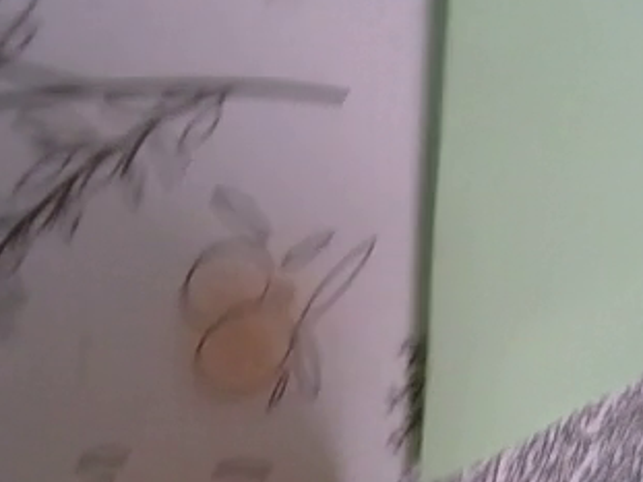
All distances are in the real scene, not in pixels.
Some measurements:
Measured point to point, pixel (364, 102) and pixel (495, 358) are 40 mm apart.
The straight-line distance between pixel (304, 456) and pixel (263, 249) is 26 mm.
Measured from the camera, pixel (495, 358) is 100 mm away.
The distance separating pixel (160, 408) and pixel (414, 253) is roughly 30 mm.
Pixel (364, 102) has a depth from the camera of 76 mm.
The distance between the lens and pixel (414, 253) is 86 mm.
